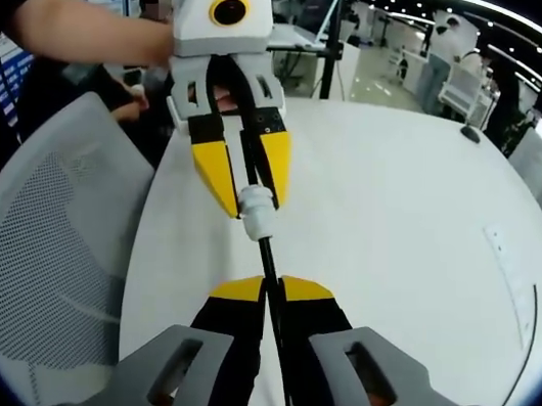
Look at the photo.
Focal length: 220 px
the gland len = 32 millimetres
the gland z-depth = 120 millimetres
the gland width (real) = 21 millimetres
